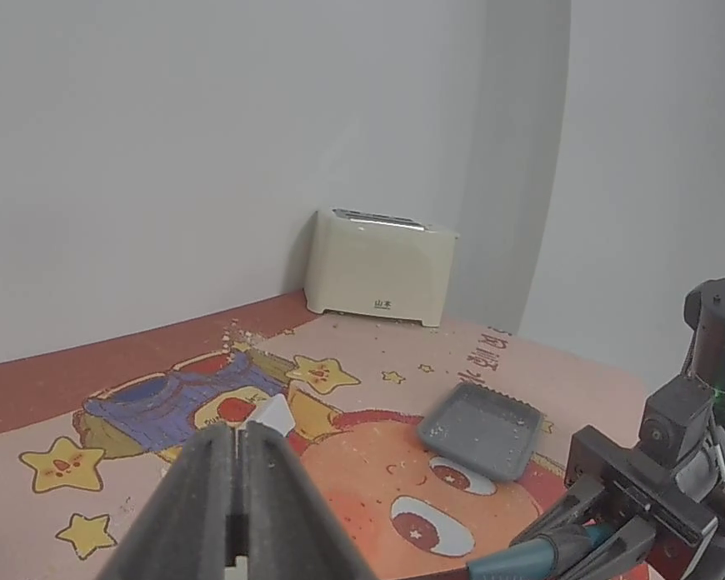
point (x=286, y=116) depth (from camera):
63.4 cm.
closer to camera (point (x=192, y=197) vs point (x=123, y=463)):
Point (x=123, y=463).
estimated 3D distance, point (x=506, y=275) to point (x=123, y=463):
145.5 cm.
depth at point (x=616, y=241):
133.2 cm.
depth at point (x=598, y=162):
130.5 cm.
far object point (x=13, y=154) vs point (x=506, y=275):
Point (x=506, y=275).
